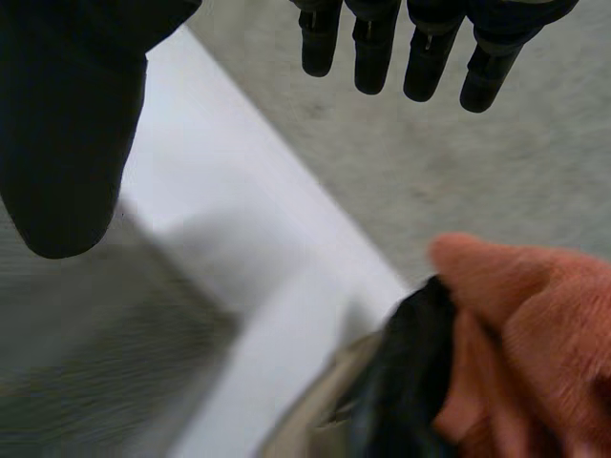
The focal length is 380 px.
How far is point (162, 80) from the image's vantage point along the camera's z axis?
1.382 feet

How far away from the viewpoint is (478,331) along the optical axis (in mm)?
204

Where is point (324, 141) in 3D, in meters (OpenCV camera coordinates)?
(0.034, -0.131, 0.586)

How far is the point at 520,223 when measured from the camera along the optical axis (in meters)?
0.531

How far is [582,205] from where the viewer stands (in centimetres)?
49.9

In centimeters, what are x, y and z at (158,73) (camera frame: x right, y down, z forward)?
(-16.3, -17.3, 42.5)

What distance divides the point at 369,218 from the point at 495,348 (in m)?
0.418

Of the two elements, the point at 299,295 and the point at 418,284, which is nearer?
the point at 299,295

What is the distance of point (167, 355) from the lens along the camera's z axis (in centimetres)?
22.0

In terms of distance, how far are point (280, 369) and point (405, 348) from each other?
0.310 ft

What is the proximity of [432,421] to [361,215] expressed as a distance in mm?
445

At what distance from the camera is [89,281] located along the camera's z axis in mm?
212

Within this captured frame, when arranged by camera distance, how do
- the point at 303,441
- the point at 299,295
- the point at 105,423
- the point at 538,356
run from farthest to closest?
the point at 299,295 > the point at 303,441 > the point at 105,423 > the point at 538,356

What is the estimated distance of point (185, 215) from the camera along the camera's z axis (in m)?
0.309

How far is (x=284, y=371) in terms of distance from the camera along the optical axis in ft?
0.922

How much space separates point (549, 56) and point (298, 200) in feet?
1.185

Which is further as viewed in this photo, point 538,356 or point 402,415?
point 402,415

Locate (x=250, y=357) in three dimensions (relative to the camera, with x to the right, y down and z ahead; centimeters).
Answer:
(-3.7, 9.3, 26.6)

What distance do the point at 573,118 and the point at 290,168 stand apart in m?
0.374

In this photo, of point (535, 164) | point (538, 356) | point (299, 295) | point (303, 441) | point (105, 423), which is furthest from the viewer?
point (535, 164)

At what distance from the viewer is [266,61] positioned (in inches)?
22.68

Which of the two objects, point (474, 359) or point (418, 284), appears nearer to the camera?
point (474, 359)

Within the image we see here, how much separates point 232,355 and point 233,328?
2.1 centimetres
